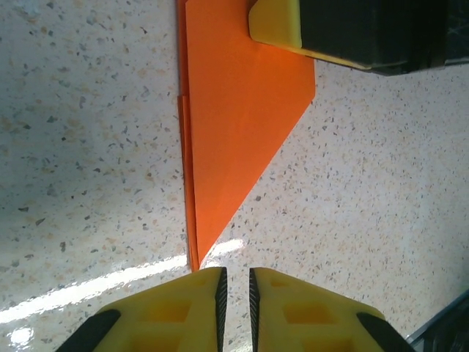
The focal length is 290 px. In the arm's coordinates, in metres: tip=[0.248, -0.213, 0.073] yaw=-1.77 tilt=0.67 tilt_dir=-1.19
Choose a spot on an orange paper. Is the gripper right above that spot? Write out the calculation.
Orange paper: pixel (248, 89)
Spot straight below the gripper: (169, 229)
Offset right in the image ≈ 0.047 m
Offset up in the image ≈ 0.073 m
Image right, in the arm's axes = (cos(yaw), sin(yaw)) = (cos(-1.77), sin(-1.77)) = (-0.198, -0.980)
Image up, in the arm's axes = (-sin(yaw), cos(yaw)) = (0.980, -0.198)
Move = offset right * image right + offset up * image up = 0.047 * (-0.198, -0.980) + 0.073 * (0.980, -0.198) = (0.062, -0.061) m
Target = tip + move = (0.248, -0.213) + (0.062, -0.061) = (0.310, -0.274) m
Distance to move = sqrt(0.062^2 + (-0.061)^2) = 0.087 m
Lined up (within 0.02 m)? 0.087 >= 0.02, so no
